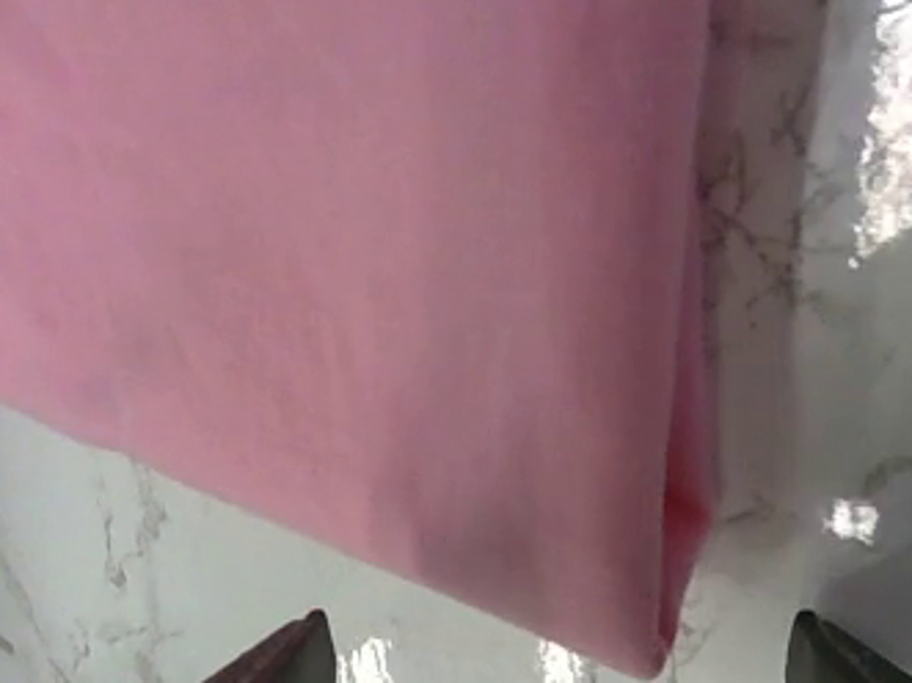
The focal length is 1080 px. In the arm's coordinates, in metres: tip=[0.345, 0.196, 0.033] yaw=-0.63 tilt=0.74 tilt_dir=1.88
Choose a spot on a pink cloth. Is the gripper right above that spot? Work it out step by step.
Pink cloth: pixel (263, 158)
Going straight down, the gripper lands at: (590, 624)
Error right in the image ≈ -0.056 m
Error up in the image ≈ 0.060 m
Image right, in the arm's axes = (cos(yaw), sin(yaw)) = (cos(-0.63), sin(-0.63)) = (0.808, -0.589)
Image up, in the arm's axes = (-sin(yaw), cos(yaw)) = (0.589, 0.808)
Move = error right · image right + error up · image up = -0.056 · (0.808, -0.589) + 0.060 · (0.589, 0.808) = (-0.010, 0.081) m
Target = tip + move = (0.345, 0.196) + (-0.010, 0.081) = (0.335, 0.277) m
Distance to move = √((-0.010)² + 0.081²) = 0.082 m
Lined up (within 0.02 m)? 0.082 ≥ 0.02, so no
